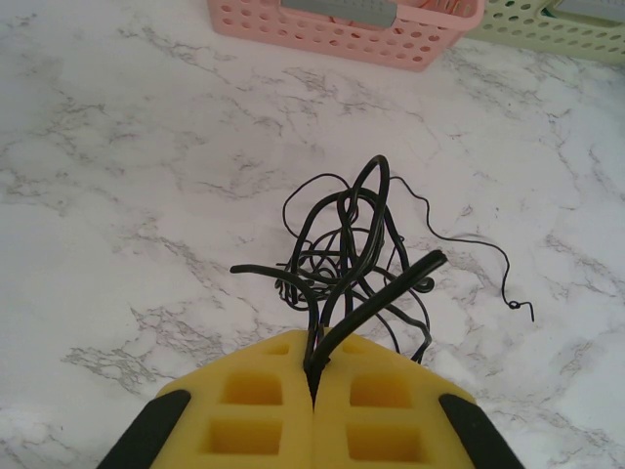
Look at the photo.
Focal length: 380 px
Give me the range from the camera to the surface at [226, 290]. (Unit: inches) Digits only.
11.7

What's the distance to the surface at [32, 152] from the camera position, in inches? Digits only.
11.4

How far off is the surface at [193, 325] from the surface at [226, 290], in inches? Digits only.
1.4

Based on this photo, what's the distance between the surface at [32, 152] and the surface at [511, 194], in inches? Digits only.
15.9

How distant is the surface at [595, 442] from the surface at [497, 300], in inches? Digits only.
5.8

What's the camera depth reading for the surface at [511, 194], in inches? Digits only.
13.7

